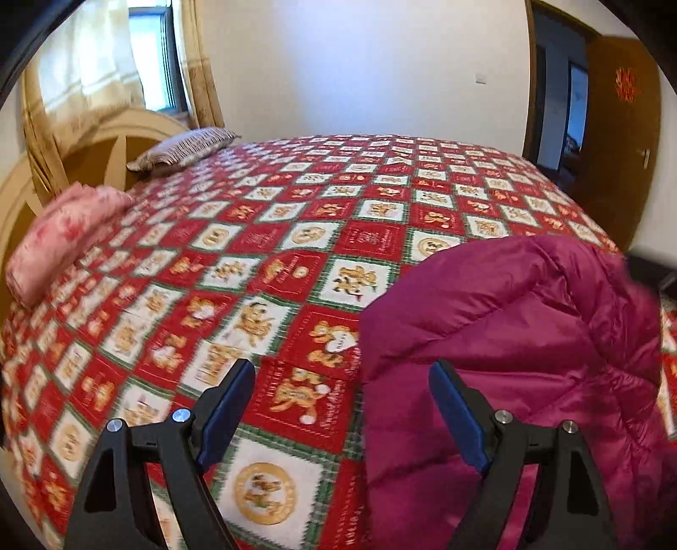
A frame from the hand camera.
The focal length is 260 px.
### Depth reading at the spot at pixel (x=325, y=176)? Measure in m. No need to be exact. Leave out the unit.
0.62

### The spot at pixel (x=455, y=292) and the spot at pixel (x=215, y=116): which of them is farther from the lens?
spot at pixel (x=215, y=116)

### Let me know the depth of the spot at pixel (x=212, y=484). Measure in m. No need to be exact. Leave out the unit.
0.15

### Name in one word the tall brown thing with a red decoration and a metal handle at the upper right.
Door

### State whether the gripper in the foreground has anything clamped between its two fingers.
No, its fingers are spread open with nothing clamped between them.

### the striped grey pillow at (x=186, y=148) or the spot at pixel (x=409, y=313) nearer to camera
spot at pixel (x=409, y=313)

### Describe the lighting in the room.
The room is evenly lit, with daylight coming through the window at the upper left.

